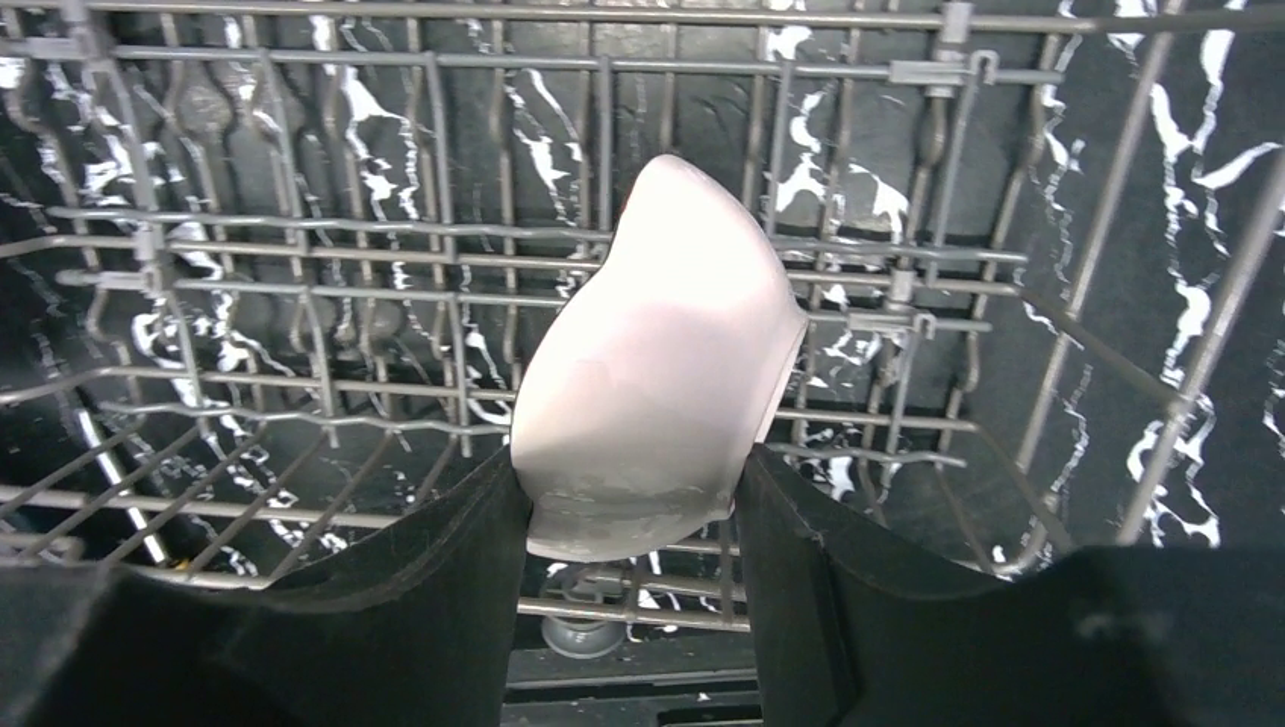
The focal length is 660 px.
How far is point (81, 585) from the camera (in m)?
0.033
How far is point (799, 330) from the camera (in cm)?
14.1
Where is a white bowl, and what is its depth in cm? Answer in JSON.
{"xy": [658, 374], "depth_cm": 12.0}
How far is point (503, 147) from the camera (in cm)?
23.3
